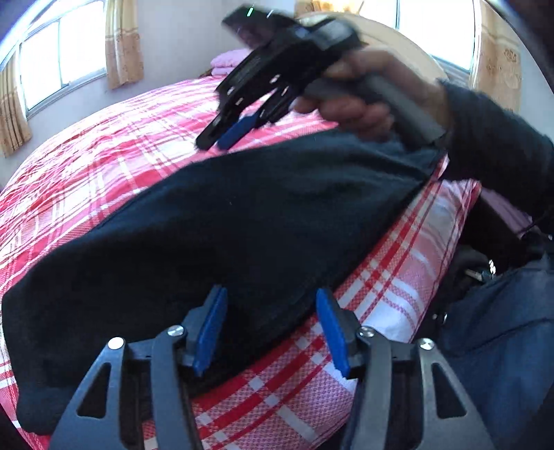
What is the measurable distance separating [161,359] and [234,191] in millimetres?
142

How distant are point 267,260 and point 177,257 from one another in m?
0.06

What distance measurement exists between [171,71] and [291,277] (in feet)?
7.71

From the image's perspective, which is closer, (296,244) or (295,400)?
(295,400)

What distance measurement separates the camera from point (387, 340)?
2.56 inches

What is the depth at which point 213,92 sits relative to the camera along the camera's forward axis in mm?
570

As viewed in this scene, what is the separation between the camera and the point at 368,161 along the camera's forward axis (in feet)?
0.74

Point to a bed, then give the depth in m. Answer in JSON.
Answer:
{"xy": [114, 138], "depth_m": 0.320}

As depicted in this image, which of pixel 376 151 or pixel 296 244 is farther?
pixel 376 151

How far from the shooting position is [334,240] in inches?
6.12

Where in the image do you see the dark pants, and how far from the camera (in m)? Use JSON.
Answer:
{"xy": [214, 228], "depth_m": 0.149}

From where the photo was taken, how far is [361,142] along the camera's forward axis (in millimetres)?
251

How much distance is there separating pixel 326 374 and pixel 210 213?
137 mm

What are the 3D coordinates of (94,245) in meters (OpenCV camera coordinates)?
(-0.131, 0.006, 0.118)

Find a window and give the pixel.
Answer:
[52,62]

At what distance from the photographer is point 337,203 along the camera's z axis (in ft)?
0.59

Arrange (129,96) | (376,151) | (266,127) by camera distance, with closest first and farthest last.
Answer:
(376,151) → (266,127) → (129,96)

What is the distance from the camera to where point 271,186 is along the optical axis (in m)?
0.18

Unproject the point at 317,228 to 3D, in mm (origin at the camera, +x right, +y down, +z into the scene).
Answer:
(36, -6, 160)

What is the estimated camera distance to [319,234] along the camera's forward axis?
6.19 inches
